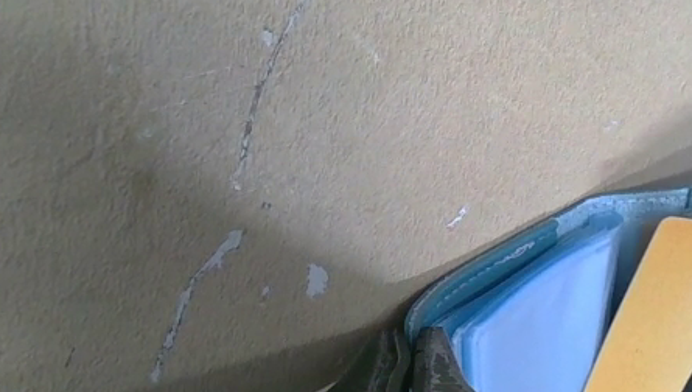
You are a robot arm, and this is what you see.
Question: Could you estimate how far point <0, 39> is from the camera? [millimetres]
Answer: Approximately 92 millimetres.

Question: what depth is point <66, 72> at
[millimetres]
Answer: That's 97 millimetres.

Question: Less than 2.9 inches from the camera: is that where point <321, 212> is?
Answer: no

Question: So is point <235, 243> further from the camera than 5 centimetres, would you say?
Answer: yes

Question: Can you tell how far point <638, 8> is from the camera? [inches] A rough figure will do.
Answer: Maybe 6 inches.

